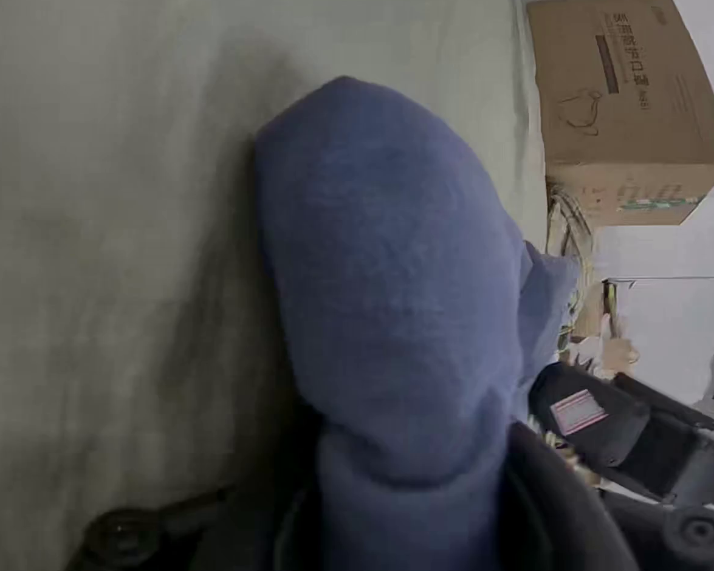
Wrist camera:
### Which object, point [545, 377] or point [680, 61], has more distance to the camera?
Point [680, 61] is further.

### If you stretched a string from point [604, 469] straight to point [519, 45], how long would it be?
Around 20.8 in.

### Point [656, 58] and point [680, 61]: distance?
Looks like 2.9 in.

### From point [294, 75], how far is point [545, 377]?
It comes to 6.3 in.

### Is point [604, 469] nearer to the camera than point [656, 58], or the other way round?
Point [604, 469] is closest.

